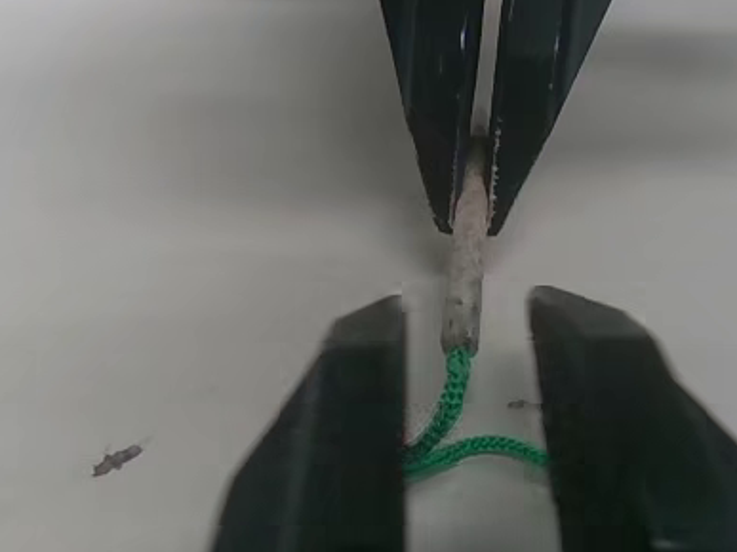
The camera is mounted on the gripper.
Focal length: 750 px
[request] I'd like to know which is nearer the camera: the surface at 444,4 or the surface at 568,474.
[reply] The surface at 568,474.
[request] camera to the surface at 553,37 distance pls
Report lengths in millimeters.
[reply] 99mm.
[request] Check whether the distance from the camera to the surface at 478,294 exceeds 200mm.
[reply] No.
[request] Less than 290mm between the lens and the surface at 537,164?
[reply] Yes.
[request] Depth estimate for the surface at 469,84, please. Report lengths in millimeters.
[reply] 103mm.
[request] What depth does the camera see the surface at 555,67 at in millimeters?
[reply] 100mm.
[request] From the surface at 553,37, how far is the surface at 568,474 in millimeters?
[reply] 58mm.
[request] Not the pixel distance, the real one: how far is the surface at 444,4 from the surface at 469,84 in millimeters?
[reply] 11mm.
